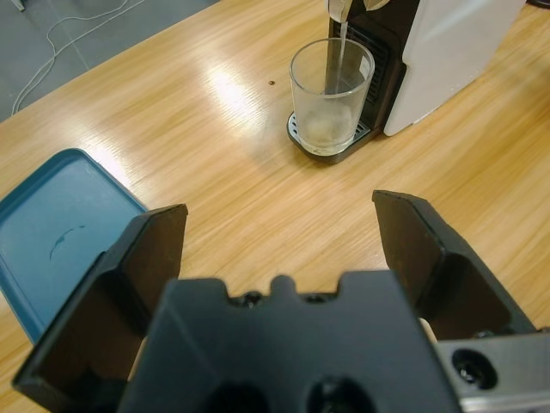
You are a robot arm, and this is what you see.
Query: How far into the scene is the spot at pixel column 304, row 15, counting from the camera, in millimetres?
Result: About 422 mm
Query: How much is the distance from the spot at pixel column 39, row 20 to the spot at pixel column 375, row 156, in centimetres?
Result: About 318.8 cm
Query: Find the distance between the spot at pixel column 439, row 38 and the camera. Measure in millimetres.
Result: About 210 mm
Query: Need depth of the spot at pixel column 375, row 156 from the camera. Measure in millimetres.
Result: About 307 mm
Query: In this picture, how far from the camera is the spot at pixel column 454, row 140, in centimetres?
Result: About 30.6 cm
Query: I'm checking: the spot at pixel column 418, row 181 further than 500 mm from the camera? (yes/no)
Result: No
